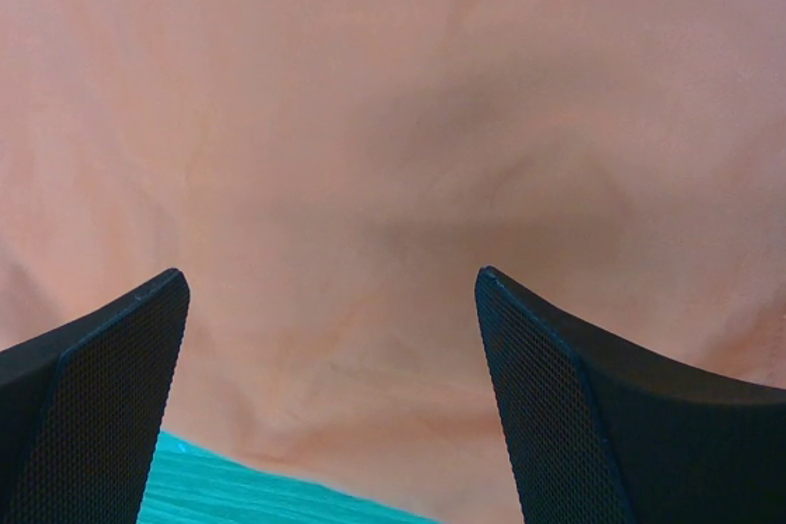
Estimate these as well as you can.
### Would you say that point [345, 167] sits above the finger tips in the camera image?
yes

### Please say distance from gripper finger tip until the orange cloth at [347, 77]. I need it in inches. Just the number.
3.7

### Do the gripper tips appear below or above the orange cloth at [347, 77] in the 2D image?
below

